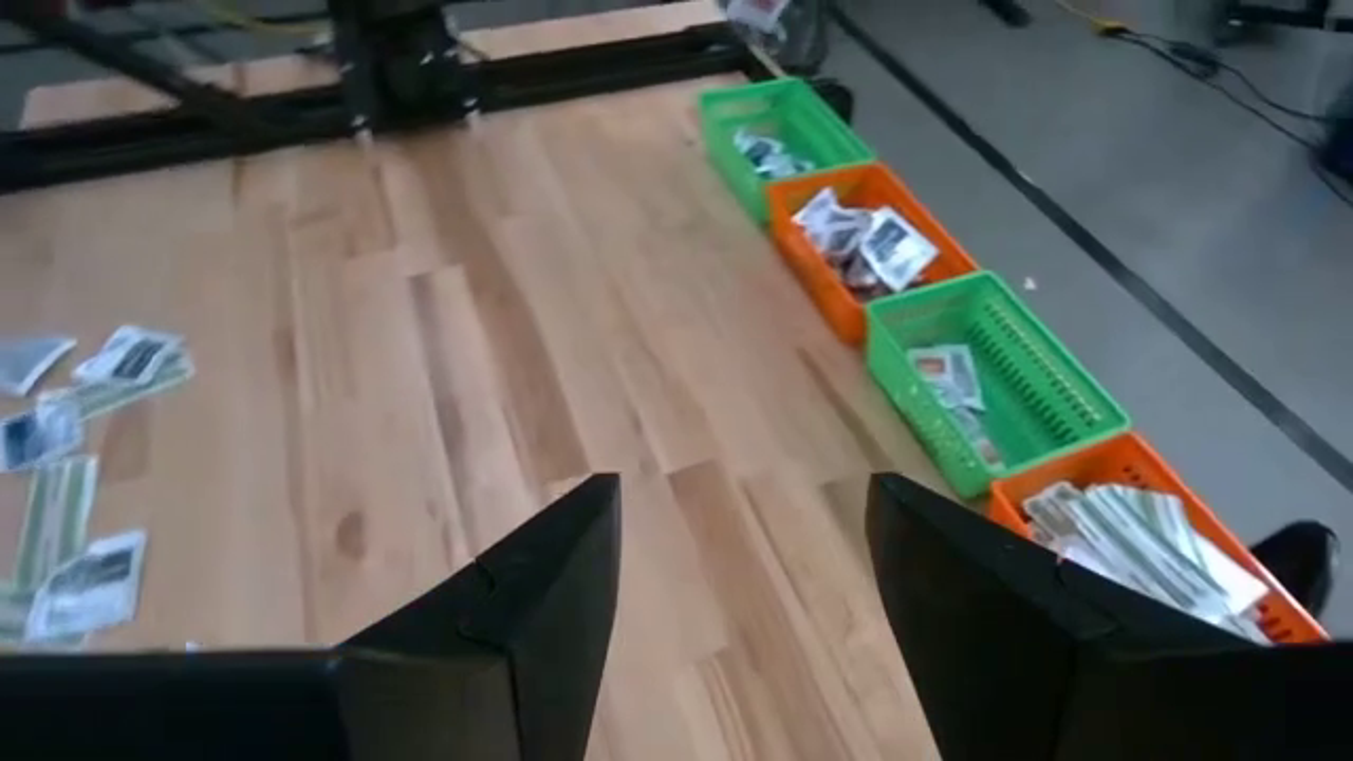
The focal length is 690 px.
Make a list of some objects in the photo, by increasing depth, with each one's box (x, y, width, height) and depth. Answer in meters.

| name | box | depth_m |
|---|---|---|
| green and white packet | [0, 586, 87, 65] | 0.378 |
| small plastic packet | [25, 531, 121, 112] | 0.385 |
| green and white packet | [13, 454, 86, 136] | 0.422 |
| orange plastic basket | [989, 433, 341, 212] | 0.427 |
| small plastic packet | [0, 393, 85, 78] | 0.448 |
| green and white packet | [51, 351, 143, 70] | 0.465 |
| small plastic packet | [949, 404, 57, 65] | 0.476 |
| green plastic basket | [867, 273, 264, 226] | 0.480 |
| small plastic packet | [0, 336, 76, 61] | 0.480 |
| small plastic packet | [74, 326, 110, 59] | 0.489 |
| small plastic packet | [907, 345, 78, 67] | 0.511 |
| small plastic packet | [860, 207, 79, 85] | 0.528 |
| small plastic packet | [841, 256, 41, 34] | 0.529 |
| small plastic packet | [793, 186, 48, 47] | 0.577 |
| orange plastic basket | [767, 163, 212, 182] | 0.596 |
| small plastic packet | [757, 152, 42, 28] | 0.658 |
| small plastic packet | [734, 127, 50, 40] | 0.670 |
| green plastic basket | [698, 78, 177, 146] | 0.685 |

